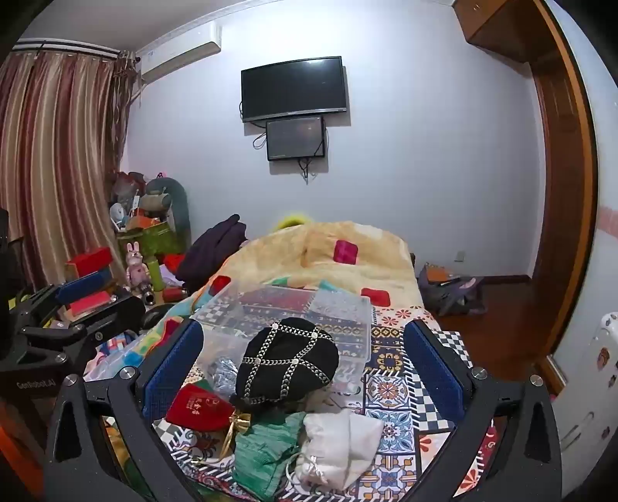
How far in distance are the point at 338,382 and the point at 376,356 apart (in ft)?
0.341

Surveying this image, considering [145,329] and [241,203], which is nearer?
[145,329]

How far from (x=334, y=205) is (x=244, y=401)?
1.542m

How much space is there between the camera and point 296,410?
24.8 centimetres

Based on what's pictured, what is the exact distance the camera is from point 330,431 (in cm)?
18.7

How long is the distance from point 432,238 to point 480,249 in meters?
0.474

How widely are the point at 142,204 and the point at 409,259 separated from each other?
77.66 inches

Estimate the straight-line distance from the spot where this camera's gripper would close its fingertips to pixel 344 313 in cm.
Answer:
37.8

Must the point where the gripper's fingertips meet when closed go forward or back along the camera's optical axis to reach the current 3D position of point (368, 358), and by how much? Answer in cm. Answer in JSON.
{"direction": "forward", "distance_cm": 13.0}

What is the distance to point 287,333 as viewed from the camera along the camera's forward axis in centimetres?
26.6

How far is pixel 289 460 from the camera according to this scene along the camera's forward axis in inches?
6.58

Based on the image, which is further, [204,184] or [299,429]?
[204,184]

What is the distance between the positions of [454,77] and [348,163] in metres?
1.141

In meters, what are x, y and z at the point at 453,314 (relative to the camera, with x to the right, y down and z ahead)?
(0.986, 0.382, 1.299)

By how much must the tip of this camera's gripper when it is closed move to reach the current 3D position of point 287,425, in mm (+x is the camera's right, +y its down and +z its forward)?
(-16, 135, 69)

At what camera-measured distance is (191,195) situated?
179.8cm

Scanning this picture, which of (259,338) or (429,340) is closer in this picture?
(429,340)

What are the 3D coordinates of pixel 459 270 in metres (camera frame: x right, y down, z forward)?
(1.252, 0.111, 1.614)

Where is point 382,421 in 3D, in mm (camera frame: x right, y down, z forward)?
(95, 195, 221)

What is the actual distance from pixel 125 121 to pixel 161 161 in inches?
27.22

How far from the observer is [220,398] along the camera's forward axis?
213mm

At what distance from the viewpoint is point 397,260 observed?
844mm

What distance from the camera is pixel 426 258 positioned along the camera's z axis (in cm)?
164.0

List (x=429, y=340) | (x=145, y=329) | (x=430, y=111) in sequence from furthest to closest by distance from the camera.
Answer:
(x=430, y=111) → (x=145, y=329) → (x=429, y=340)

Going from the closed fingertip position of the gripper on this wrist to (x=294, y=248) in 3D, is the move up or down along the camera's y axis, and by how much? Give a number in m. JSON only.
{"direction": "up", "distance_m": 0.065}

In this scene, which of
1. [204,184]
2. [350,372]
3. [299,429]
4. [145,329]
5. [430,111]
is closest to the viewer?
[299,429]

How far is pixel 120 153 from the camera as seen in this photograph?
5.392 feet
